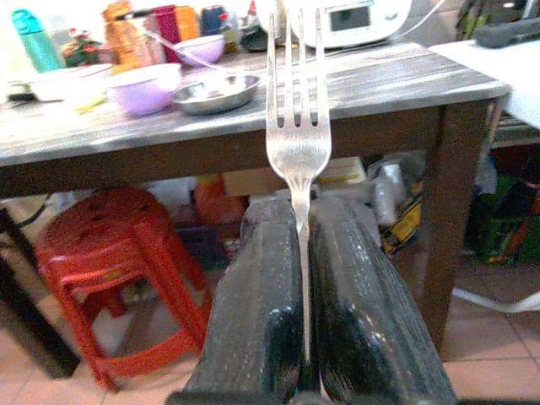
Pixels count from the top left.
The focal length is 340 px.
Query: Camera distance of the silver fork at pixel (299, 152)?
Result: 11.7 centimeters
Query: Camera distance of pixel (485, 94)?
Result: 47.0 centimeters
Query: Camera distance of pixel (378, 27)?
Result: 78.2 centimeters
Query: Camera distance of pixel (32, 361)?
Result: 98.7 centimeters
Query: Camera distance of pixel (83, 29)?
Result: 104.3 centimeters
